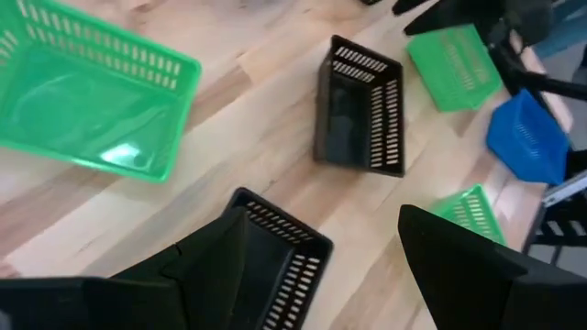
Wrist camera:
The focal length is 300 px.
depth to the surface at [348, 195] = 38.0 centimetres
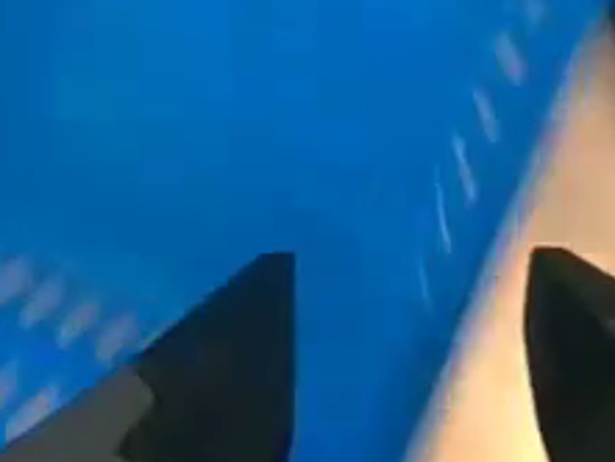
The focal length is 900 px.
depth to the surface at [582, 210] = 15.8 centimetres
